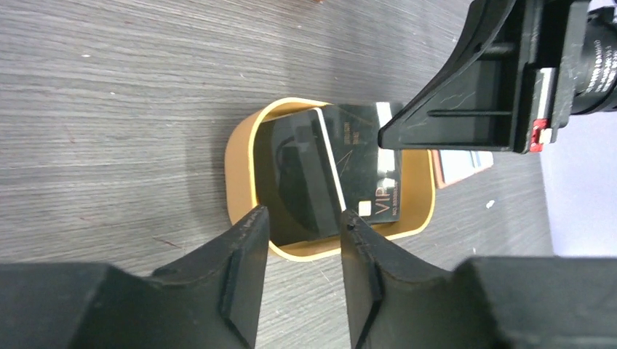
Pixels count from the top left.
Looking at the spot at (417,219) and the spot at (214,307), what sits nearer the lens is the spot at (214,307).
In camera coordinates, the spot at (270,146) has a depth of 20.8 centimetres.
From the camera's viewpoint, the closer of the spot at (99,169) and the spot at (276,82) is the spot at (99,169).
